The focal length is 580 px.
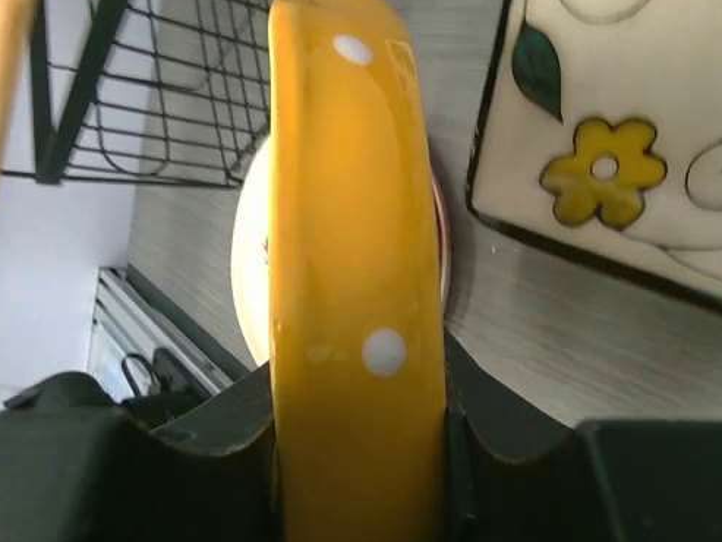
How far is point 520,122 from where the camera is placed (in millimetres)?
244

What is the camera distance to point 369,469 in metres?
0.077

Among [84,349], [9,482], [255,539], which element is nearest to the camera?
[9,482]

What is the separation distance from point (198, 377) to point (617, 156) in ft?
1.472

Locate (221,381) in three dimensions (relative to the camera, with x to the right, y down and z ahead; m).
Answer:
(-0.126, 0.100, 0.526)

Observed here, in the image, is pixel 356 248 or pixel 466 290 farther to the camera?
pixel 466 290

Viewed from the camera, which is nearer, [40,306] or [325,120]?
[325,120]

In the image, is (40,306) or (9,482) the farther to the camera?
(40,306)

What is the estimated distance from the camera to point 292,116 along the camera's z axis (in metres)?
0.083

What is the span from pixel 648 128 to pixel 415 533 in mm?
185

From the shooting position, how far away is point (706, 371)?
226 millimetres

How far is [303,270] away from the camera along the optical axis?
7.8 cm

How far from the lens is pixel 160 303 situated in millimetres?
636

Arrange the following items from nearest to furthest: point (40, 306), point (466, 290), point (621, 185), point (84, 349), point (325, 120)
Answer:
1. point (325, 120)
2. point (621, 185)
3. point (466, 290)
4. point (40, 306)
5. point (84, 349)

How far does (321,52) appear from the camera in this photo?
0.289ft

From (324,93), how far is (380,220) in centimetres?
2.1

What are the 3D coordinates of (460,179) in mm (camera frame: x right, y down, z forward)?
(56, -52, 321)

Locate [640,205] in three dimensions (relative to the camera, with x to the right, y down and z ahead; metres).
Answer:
(0.104, -0.024, 0.208)

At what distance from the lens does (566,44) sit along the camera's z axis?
0.229 meters

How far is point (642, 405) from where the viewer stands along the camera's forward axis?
246 mm

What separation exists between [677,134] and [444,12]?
0.178 m

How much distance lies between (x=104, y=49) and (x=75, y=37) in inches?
16.75

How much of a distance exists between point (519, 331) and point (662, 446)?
10.62 inches
